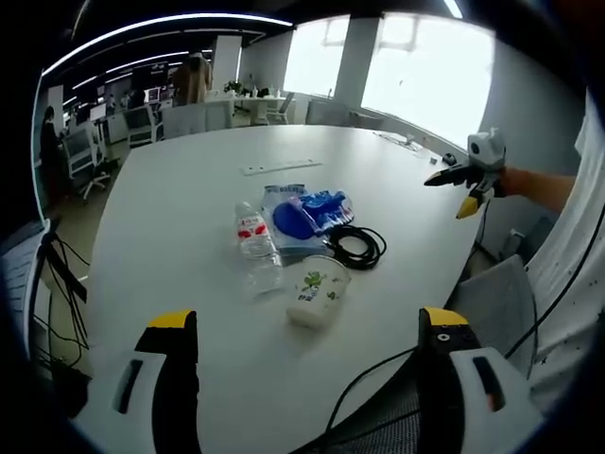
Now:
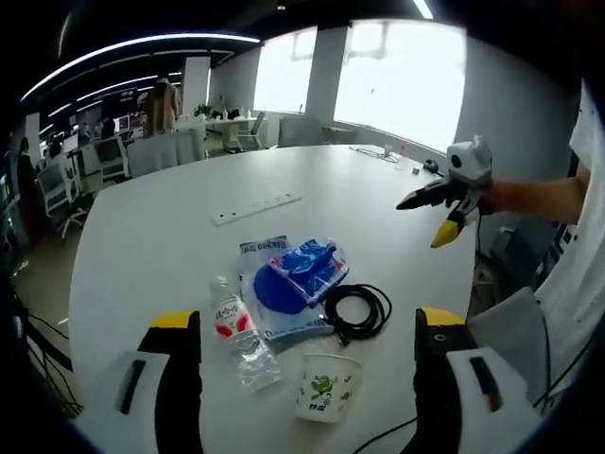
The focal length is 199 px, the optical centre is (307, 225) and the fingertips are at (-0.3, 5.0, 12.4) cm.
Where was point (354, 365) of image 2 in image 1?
[344, 273]
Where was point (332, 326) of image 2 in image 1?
[333, 251]
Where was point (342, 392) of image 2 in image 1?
[329, 290]
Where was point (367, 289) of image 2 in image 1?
[366, 233]
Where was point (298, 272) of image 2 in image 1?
[310, 206]
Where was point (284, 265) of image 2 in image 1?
[299, 200]
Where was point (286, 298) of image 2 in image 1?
[298, 226]
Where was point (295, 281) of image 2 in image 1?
[307, 212]
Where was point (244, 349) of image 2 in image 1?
[257, 255]
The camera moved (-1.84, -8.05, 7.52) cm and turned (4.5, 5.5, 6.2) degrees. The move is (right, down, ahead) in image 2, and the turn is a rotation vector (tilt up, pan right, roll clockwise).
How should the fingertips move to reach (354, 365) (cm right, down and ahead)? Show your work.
Same point in image 1: (344, 273)
Lens distortion: too large to triangulate
Depth ≈ 18.1 cm
Right of the camera ≈ 5.4 cm
Down from the camera ≈ 16.0 cm
From the fingertips = (right, down, depth) - fingertips = (5.4, 16.0, 18.1) - (-0.3, 5.0, 12.4) = (5.7, 11.0, 5.7) cm
Between the fingers? no
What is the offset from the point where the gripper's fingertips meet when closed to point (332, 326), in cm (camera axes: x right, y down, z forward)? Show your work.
Same point in image 1: (333, 251)
Lens distortion: too large to triangulate
Depth ≈ 26.4 cm
Right of the camera ≈ 3.6 cm
Down from the camera ≈ 14.9 cm
From the fingertips = (right, down, depth) - fingertips = (3.6, 14.9, 26.4) - (-0.3, 5.0, 12.4) = (3.9, 9.9, 14.0) cm
Between the fingers? no
